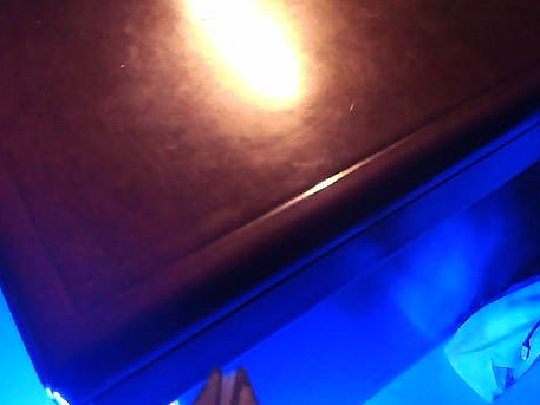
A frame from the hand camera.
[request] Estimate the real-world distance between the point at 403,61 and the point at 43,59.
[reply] around 159 mm
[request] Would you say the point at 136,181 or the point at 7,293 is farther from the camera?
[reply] the point at 136,181
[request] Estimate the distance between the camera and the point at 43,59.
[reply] around 234 mm
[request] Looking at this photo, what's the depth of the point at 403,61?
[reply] around 236 mm
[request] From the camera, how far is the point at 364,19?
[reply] around 256 mm
